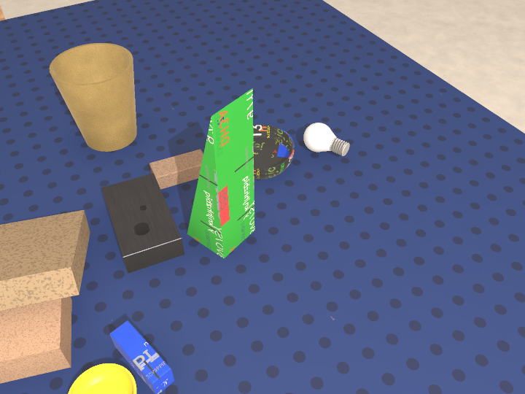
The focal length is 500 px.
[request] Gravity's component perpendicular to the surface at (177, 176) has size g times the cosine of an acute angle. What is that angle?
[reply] 90°.
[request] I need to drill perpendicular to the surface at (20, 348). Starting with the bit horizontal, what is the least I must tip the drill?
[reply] 90°.
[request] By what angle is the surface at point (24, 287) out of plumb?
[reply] 22°.
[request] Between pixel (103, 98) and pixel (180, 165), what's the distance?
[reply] 11 centimeters.
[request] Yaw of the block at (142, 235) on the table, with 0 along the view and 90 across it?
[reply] 24°.
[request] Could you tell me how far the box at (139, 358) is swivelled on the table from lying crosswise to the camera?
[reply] 45°.
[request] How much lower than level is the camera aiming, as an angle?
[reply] 45°.
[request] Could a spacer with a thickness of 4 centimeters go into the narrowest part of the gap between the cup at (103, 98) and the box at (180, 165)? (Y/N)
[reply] Y.
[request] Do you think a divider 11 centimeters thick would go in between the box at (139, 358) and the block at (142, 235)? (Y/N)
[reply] N.
